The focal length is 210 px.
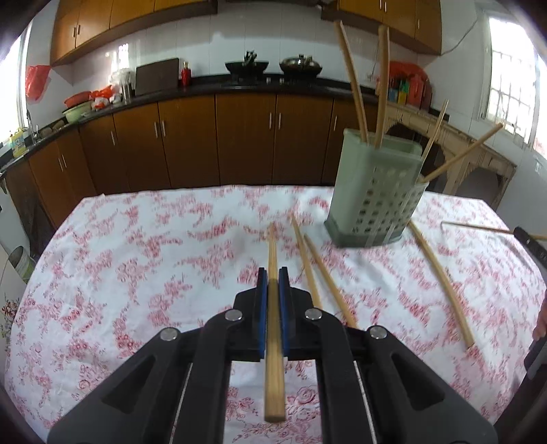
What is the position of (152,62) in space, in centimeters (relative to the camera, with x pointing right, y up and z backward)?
(-105.8, 140.8, -120.3)

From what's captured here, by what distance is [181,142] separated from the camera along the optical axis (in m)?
1.240

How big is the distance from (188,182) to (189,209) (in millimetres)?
1252

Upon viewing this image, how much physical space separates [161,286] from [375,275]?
261mm

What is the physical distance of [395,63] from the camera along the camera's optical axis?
1.327 meters

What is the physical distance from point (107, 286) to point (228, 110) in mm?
1243

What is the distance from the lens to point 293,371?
0.498ft

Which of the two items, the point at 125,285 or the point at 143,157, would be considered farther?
the point at 143,157

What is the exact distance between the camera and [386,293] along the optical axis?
0.218 metres

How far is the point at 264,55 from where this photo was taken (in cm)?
134.7

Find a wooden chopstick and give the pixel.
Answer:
(272, 328)

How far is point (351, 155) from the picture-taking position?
0.714ft

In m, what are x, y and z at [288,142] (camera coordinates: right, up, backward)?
(0.103, 0.540, -1.347)

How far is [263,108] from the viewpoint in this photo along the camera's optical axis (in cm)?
117.7

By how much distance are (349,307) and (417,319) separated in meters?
0.094

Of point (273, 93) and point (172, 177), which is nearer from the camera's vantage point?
point (273, 93)

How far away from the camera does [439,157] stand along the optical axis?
1128 millimetres

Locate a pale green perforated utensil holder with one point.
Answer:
(375, 194)

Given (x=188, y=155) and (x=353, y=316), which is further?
(x=188, y=155)
